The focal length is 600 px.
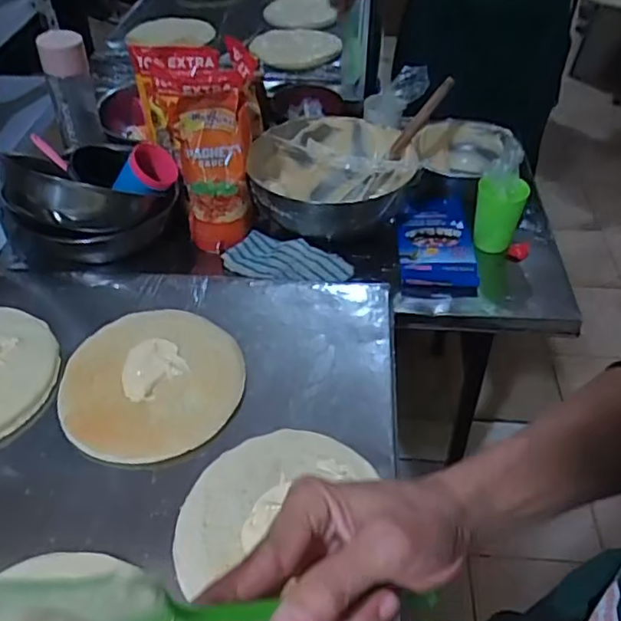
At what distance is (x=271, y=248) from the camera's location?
956mm

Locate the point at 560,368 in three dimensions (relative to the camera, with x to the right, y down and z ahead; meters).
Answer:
(0.728, 0.169, 1.762)

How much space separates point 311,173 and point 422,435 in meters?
0.792

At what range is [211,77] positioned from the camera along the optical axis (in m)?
0.896

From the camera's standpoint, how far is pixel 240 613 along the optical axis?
225 millimetres

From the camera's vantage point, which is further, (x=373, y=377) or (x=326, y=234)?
(x=326, y=234)

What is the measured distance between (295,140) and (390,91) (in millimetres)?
208

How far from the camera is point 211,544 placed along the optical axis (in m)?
0.550

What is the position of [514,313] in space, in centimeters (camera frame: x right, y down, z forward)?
(29.7, 0.4, 88.1)

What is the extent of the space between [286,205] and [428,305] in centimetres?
25.5

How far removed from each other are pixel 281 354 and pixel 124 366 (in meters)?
0.181

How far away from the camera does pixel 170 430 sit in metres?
0.642

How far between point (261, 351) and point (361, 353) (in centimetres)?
12.0

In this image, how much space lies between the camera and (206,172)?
889 mm

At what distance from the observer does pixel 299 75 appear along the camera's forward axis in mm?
1315

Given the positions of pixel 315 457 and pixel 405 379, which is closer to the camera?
pixel 315 457

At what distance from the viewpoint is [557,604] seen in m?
0.396

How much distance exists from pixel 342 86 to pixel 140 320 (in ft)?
2.572

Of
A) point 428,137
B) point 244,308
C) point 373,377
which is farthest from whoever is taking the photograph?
point 428,137

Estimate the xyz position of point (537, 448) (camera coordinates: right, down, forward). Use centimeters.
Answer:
(12.2, 7.4, 32.3)

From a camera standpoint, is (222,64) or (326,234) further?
(222,64)

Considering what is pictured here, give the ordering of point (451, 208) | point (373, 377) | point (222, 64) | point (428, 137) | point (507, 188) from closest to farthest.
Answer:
point (373, 377), point (507, 188), point (451, 208), point (428, 137), point (222, 64)

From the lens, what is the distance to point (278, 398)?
0.677 m
